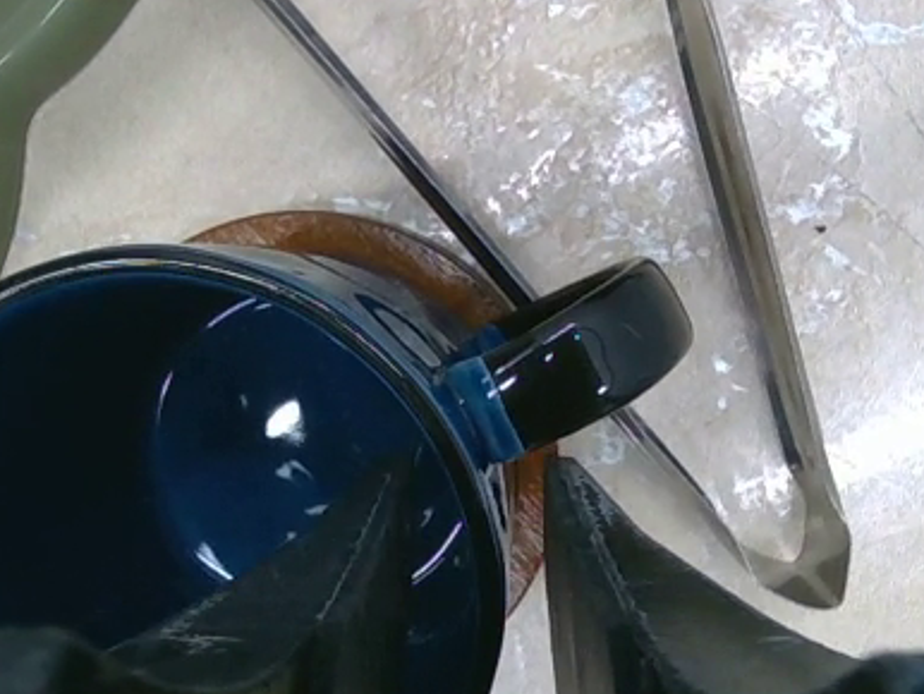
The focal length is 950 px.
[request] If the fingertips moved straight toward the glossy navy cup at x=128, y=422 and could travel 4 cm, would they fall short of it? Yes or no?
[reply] yes
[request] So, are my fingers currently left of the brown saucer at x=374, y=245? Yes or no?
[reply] no
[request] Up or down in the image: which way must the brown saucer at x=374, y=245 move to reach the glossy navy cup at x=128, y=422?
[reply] down
